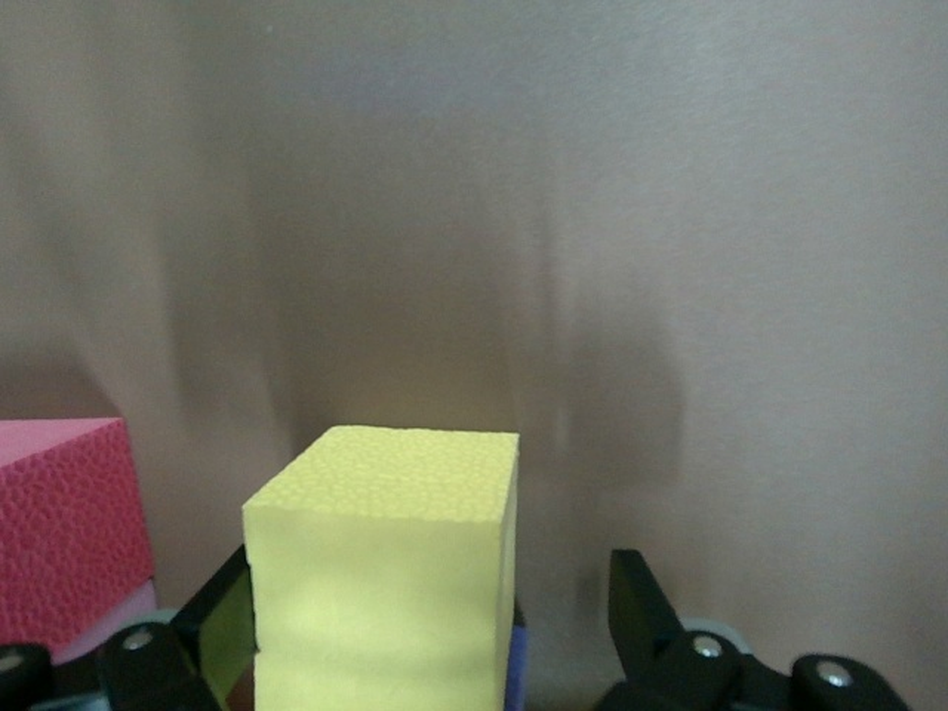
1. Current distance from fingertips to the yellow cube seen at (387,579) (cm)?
4
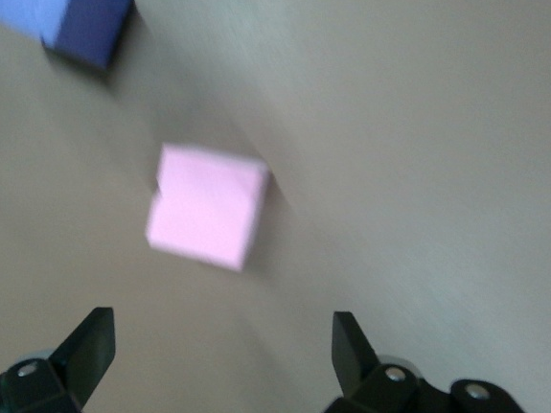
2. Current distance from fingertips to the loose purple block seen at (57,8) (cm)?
21
